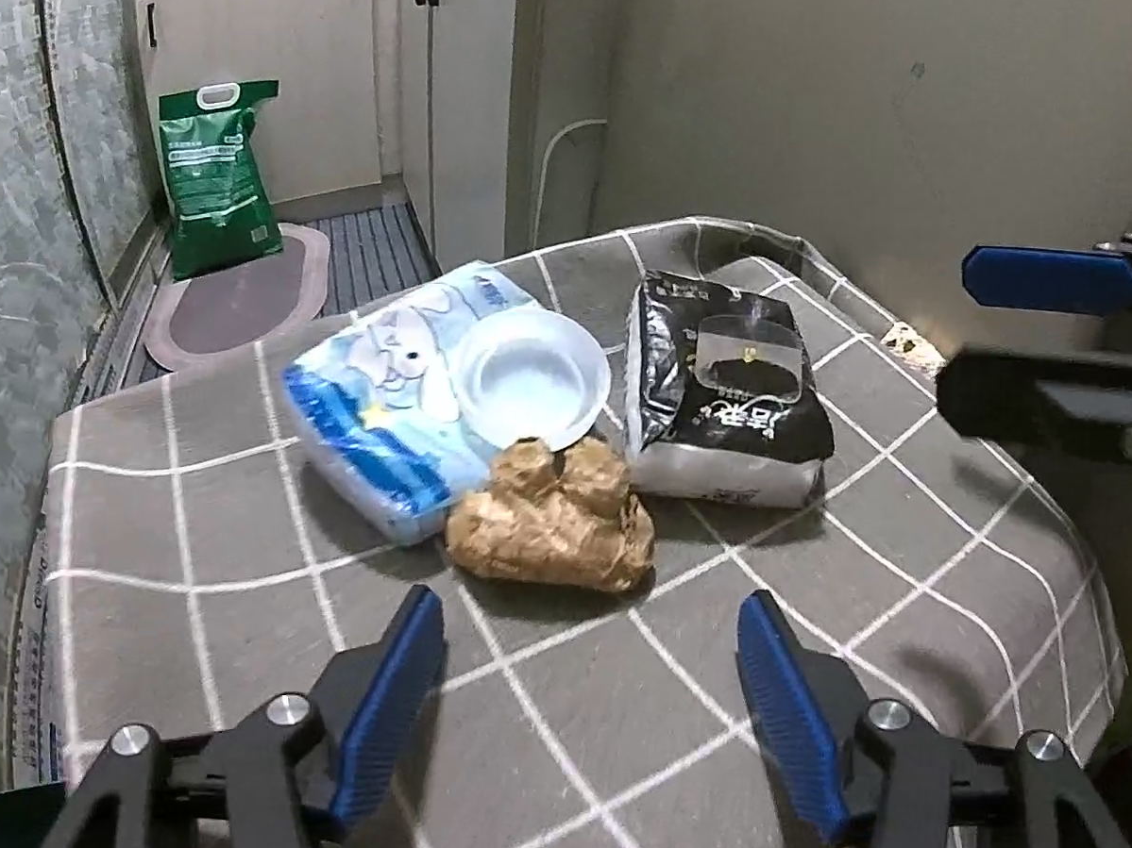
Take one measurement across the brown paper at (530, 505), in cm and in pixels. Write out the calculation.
Actual size: about 4.3 cm
Opposite edges: (463, 498), (651, 520)
Size in the image = sqrt((651 - 463)^2 + (520 - 498)^2) = 189 px
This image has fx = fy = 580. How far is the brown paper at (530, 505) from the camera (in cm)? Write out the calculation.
Depth = focal length * actual size / size in the image = 580 * 4.3 / 189 = 13.2 cm
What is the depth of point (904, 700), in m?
0.10
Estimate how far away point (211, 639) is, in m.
0.10
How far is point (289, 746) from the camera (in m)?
0.07
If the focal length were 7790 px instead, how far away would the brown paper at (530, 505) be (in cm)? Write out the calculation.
Depth = focal length * actual size / size in the image = 7790 * 4.3 / 189 = 177.2 cm
